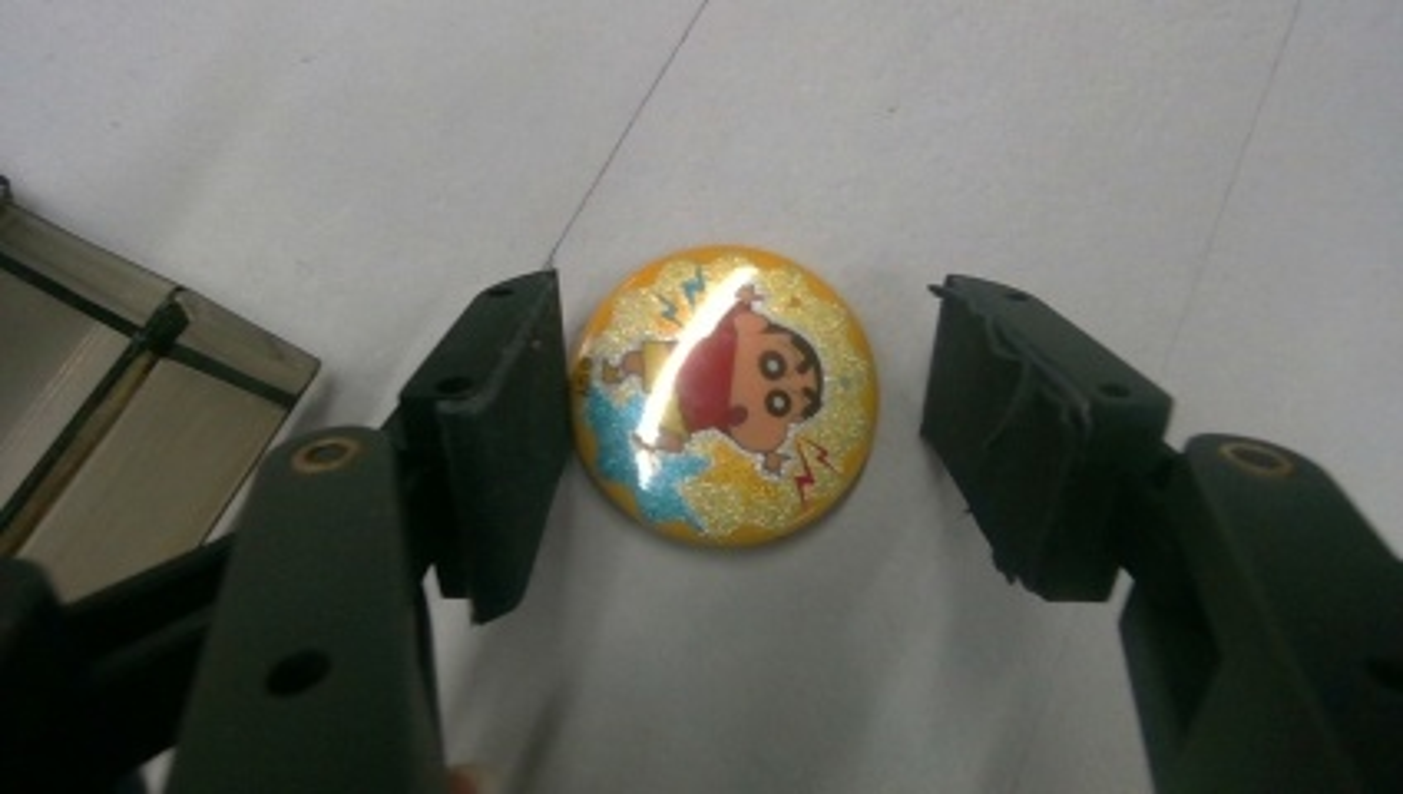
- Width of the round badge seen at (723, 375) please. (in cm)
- Probably around 4.3cm.
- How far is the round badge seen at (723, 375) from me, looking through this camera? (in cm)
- Depth: 10.1cm.
